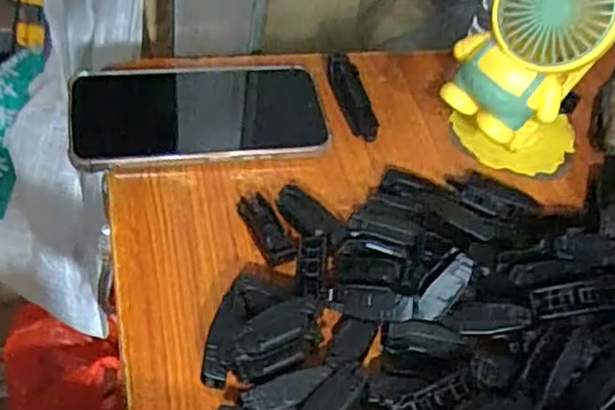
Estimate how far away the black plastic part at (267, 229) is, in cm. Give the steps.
Edge pixels: (247, 194), (287, 263)
True size ~ 4.7 cm
Size in the image = sqrt((287 - 247)**2 + (263 - 194)**2) = 80 px
Focal length ~ 650 px
Depth = focal length * true size / size in the image = 650 * 4.7 / 80 = 38.2 cm
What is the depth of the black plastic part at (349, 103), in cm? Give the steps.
Edge pixels: (333, 53), (369, 141)
True size ~ 6.7 cm
Size in the image = sqrt((369 - 333)**2 + (141 - 53)**2) = 95 px
Depth = focal length * true size / size in the image = 650 * 6.7 / 95 = 45.8 cm
